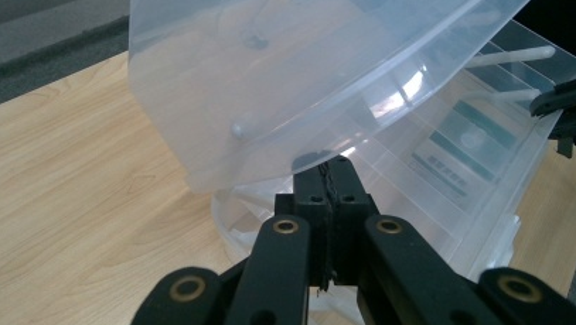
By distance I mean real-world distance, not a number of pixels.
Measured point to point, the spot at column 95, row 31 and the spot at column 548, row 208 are 64 inches apart.
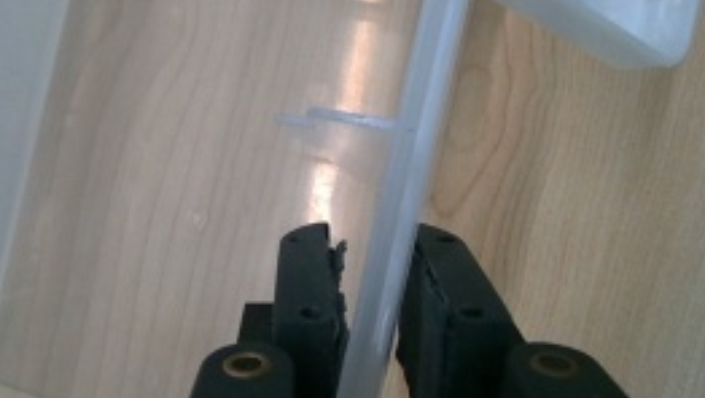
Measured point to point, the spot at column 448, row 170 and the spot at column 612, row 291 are 2 inches apart.
